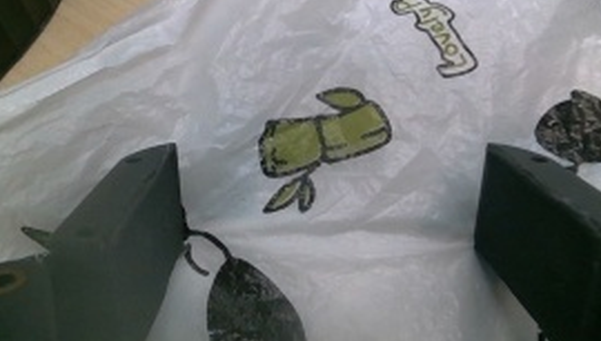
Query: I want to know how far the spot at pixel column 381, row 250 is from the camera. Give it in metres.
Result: approximately 0.096 metres
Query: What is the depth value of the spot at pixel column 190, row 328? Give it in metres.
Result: approximately 0.088 metres
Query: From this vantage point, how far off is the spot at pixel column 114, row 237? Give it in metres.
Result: approximately 0.067 metres
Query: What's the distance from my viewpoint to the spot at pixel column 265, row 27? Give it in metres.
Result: approximately 0.115 metres
